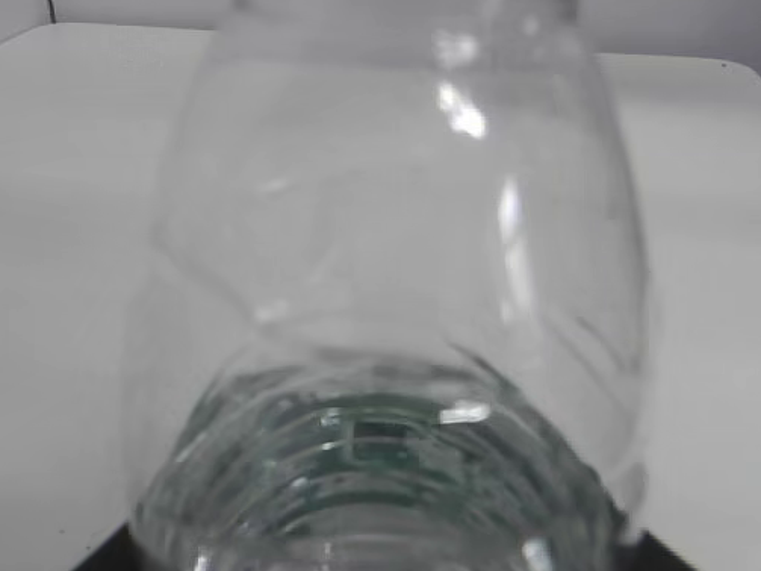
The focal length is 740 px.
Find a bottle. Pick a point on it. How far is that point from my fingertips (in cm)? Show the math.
Where the fingertips would meet: pixel (375, 536), depth ≈ 12.0 cm
Bottle: pixel (389, 358), depth ≈ 27.9 cm
Ahead = object depth − fingertip depth = 27.9 − 12.0 = 15.9 cm
Right of the fingertips ≈ 0.9 cm
Down from the fingertips ≈ -2.0 cm
Distance = √(ahead² + right² + down²) = √(15.9² + 0.9² + (-2.0)²) = 16.1 cm
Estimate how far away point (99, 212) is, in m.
0.367
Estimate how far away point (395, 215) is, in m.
0.369
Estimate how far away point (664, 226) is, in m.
0.375
